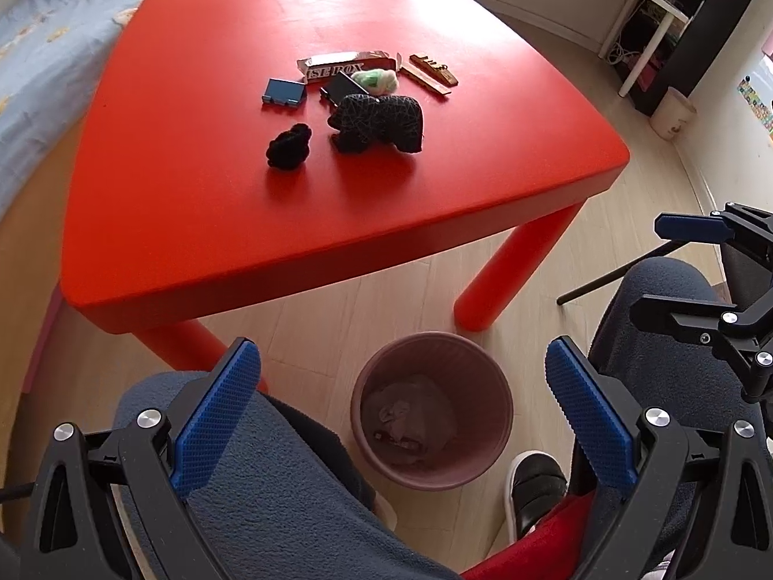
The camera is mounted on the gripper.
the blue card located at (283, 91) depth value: 0.25 m
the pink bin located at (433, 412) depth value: 0.58 m
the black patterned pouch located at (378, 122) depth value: 0.22 m
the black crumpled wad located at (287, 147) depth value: 0.21 m
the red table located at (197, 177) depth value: 0.20 m
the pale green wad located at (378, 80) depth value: 0.26 m
